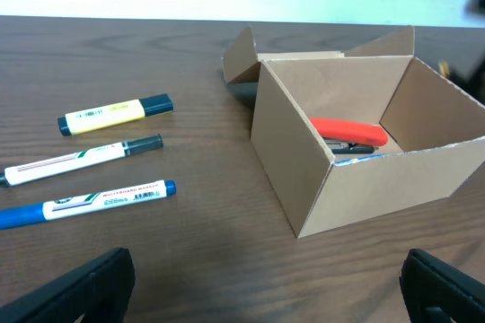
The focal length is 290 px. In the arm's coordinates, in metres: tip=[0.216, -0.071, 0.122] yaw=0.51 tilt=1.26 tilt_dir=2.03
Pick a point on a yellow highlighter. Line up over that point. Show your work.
Yellow highlighter: pixel (82, 121)
Spot straight below the gripper: below the picture
Error right in the picture ≈ -0.173 m
Error up in the picture ≈ 0.197 m
Picture right, in the arm's axes = (cos(yaw), sin(yaw)) = (cos(0.51), sin(0.51)) = (0.873, 0.488)
Picture up, in the arm's axes = (-sin(yaw), cos(yaw)) = (-0.488, 0.873)
Move = error right × picture right + error up × picture up = -0.173 × (0.873, 0.488) + 0.197 × (-0.488, 0.873) = (-0.247, 0.088) m
Target = tip + move = (0.216, -0.071) + (-0.247, 0.088) = (-0.031, 0.017) m
Distance to move = √((-0.247)² + 0.088²) = 0.262 m
Already lined up (within 0.02 m)? 0.262 ≥ 0.02, so no
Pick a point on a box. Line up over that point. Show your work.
Box: pixel (367, 84)
Spot straight below the gripper: below the picture
Error right in the picture ≈ 0.131 m
Error up in the picture ≈ 0.261 m
Picture right, in the arm's axes = (cos(yaw), sin(yaw)) = (cos(0.51), sin(0.51)) = (0.873, 0.488)
Picture up, in the arm's axes = (-sin(yaw), cos(yaw)) = (-0.488, 0.873)
Move = error right × picture right + error up × picture up = 0.131 × (0.873, 0.488) + 0.261 × (-0.488, 0.873) = (-0.013, 0.292) m
Target = tip + move = (0.216, -0.071) + (-0.013, 0.292) = (0.203, 0.221) m
Distance to move = √((-0.013)² + 0.292²) = 0.292 m
Already lined up (within 0.02 m)? 0.292 ≥ 0.02, so no
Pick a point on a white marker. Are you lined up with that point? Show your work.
White marker: pixel (16, 175)
Spot straight below the gripper: below the picture
Error right in the picture ≈ -0.194 m
Error up in the picture ≈ 0.122 m
Picture right, in the arm's axes = (cos(yaw), sin(yaw)) = (cos(0.51), sin(0.51)) = (0.873, 0.488)
Picture up, in the arm's axes = (-sin(yaw), cos(yaw)) = (-0.488, 0.873)
Move = error right × picture right + error up × picture up = -0.194 × (0.873, 0.488) + 0.122 × (-0.488, 0.873) = (-0.229, 0.012) m
Target = tip + move = (0.216, -0.071) + (-0.229, 0.012) = (-0.013, -0.059) m
Distance to move = √((-0.229)² + 0.012²) = 0.229 m
Lined up (within 0.02 m)? 0.229 ≥ 0.02, so no
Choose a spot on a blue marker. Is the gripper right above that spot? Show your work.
Blue marker: pixel (30, 214)
Spot straight below the gripper: below the picture
Error right in the picture ≈ -0.163 m
Error up in the picture ≈ 0.085 m
Picture right, in the arm's axes = (cos(yaw), sin(yaw)) = (cos(0.51), sin(0.51)) = (0.873, 0.488)
Picture up, in the arm's axes = (-sin(yaw), cos(yaw)) = (-0.488, 0.873)
Move = error right × picture right + error up × picture up = -0.163 × (0.873, 0.488) + 0.085 × (-0.488, 0.873) = (-0.184, -0.005) m
Target = tip + move = (0.216, -0.071) + (-0.184, -0.005) = (0.032, -0.076) m
Distance to move = √((-0.184)² + (-0.005)²) = 0.184 m
Lined up (within 0.02 m)? 0.184 ≥ 0.02, so no
